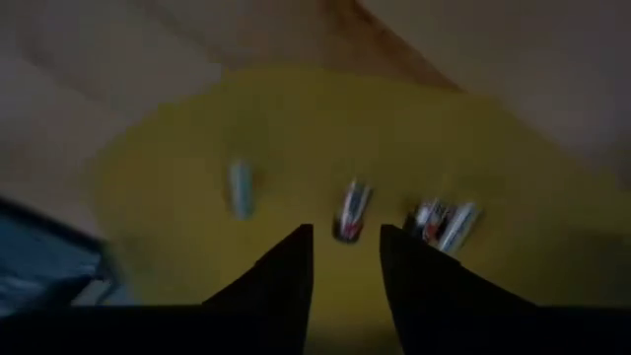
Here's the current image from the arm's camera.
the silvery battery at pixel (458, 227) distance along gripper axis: 0.039m
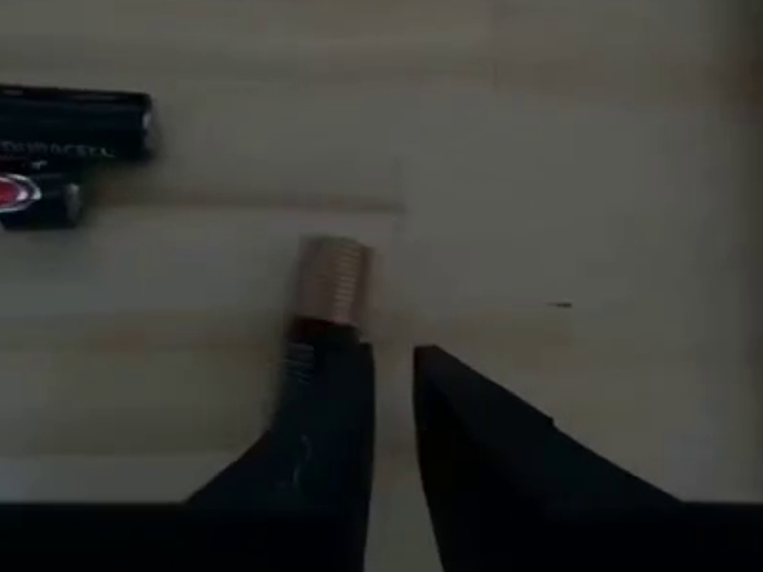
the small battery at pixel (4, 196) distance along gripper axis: 0.018m
